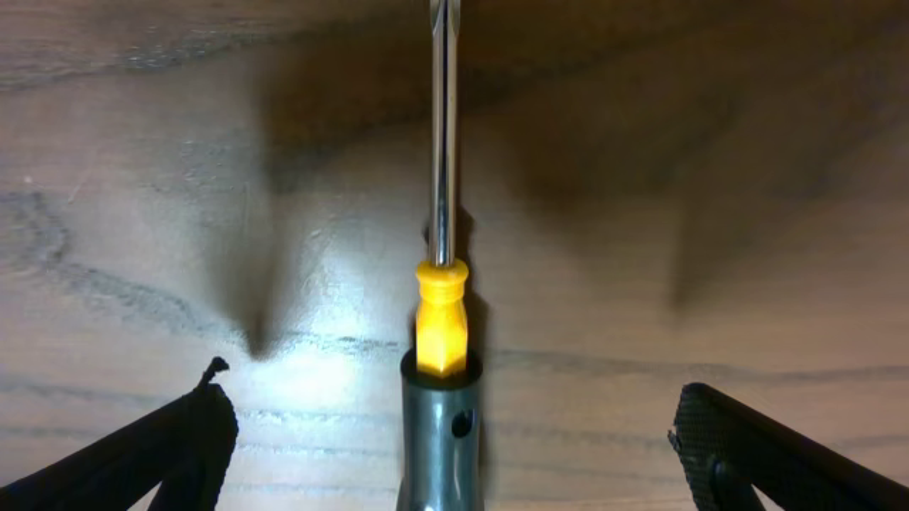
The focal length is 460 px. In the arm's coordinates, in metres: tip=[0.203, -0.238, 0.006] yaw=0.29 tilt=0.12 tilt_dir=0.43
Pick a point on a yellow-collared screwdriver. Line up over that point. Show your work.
Yellow-collared screwdriver: pixel (442, 307)
Spot straight below the gripper: (448, 415)
Error right in the image ≈ -0.001 m
Error up in the image ≈ 0.024 m
Image right, in the arm's axes = (cos(yaw), sin(yaw)) = (cos(0.29), sin(0.29)) = (0.958, 0.286)
Image up, in the arm's axes = (-sin(yaw), cos(yaw)) = (-0.286, 0.958)
Move = error right × image right + error up × image up = -0.001 × (0.958, 0.286) + 0.024 × (-0.286, 0.958) = (-0.008, 0.023) m
Goal = tip + move = (0.203, -0.238) + (-0.008, 0.023) = (0.195, -0.215) m
Length of the move = √((-0.008)² + 0.023²) = 0.024 m
Already lined up (within 0.02 m)? 0.024 ≥ 0.02, so no
